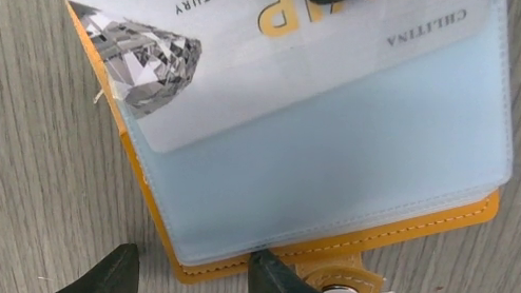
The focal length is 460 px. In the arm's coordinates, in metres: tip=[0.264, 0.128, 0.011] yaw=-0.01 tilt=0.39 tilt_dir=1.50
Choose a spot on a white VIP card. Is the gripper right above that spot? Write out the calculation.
White VIP card: at (218, 46)
Spot straight below the gripper: (190, 255)
Gap right in the image: about 0.007 m
Gap up in the image: about 0.068 m
Image right, in the arm's axes = (cos(yaw), sin(yaw)) = (cos(-0.01), sin(-0.01)) = (1.000, -0.010)
Image up, in the arm's axes = (-sin(yaw), cos(yaw)) = (0.010, 1.000)
Move = gap right * image right + gap up * image up = 0.007 * (1.000, -0.010) + 0.068 * (0.010, 1.000) = (0.008, 0.068) m
New position = tip + move = (0.264, 0.128) + (0.008, 0.068) = (0.272, 0.196) m
Length of the move = sqrt(0.008^2 + 0.068^2) = 0.068 m
Lined up (within 0.02 m)? 0.068 >= 0.02, so no
